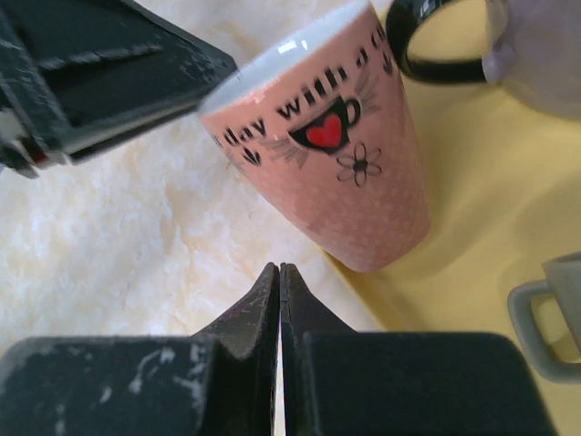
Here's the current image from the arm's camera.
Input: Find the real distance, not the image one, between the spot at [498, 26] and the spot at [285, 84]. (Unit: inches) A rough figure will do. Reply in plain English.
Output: Looks like 3 inches.
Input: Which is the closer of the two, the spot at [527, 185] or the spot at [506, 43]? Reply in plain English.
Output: Looks like the spot at [506, 43].
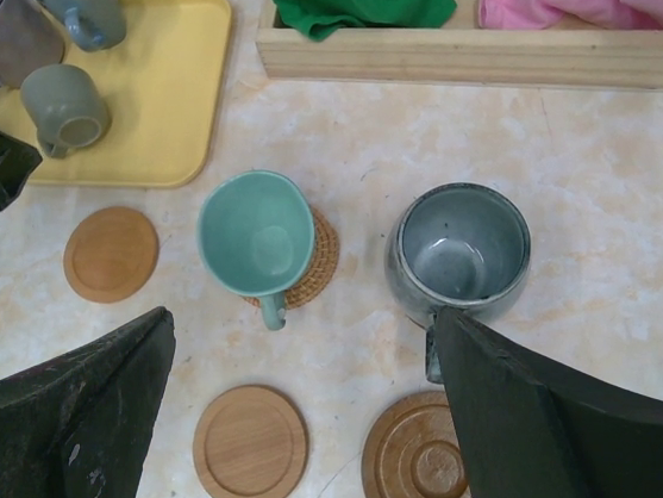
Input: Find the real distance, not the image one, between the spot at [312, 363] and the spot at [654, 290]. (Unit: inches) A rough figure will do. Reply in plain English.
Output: Looks like 10 inches.
